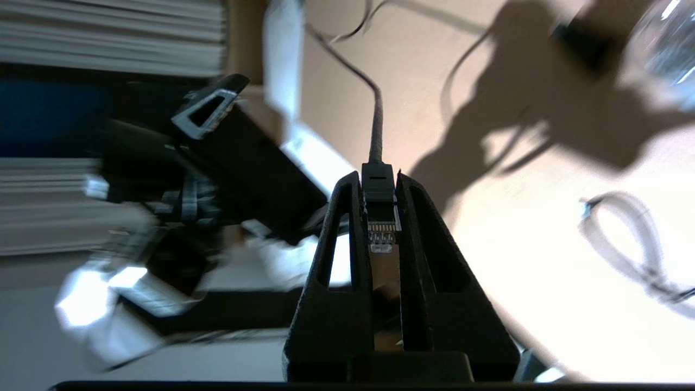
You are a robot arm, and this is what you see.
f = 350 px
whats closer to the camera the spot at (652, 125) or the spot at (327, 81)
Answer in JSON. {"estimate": "spot at (652, 125)"}
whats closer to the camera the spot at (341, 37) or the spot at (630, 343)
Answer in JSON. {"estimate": "spot at (630, 343)"}
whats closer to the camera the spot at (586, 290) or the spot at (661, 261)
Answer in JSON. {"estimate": "spot at (661, 261)"}
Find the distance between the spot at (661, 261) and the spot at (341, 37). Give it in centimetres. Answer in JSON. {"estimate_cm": 72.5}
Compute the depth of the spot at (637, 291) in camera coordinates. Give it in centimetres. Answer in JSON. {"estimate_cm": 26.8}
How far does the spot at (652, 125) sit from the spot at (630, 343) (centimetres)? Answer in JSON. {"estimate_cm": 16.7}
